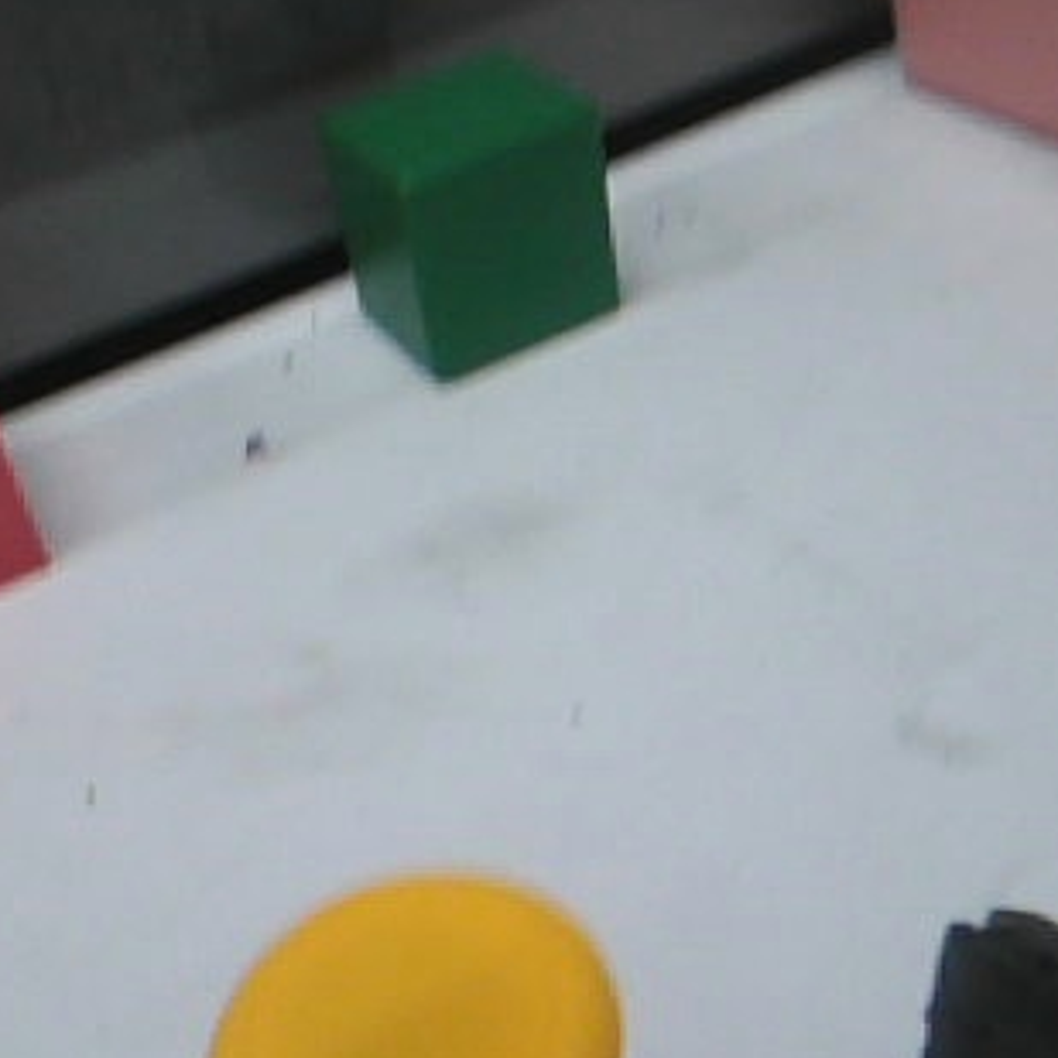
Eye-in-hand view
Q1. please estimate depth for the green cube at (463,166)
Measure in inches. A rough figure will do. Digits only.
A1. 14

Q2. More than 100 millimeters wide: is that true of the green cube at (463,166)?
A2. no

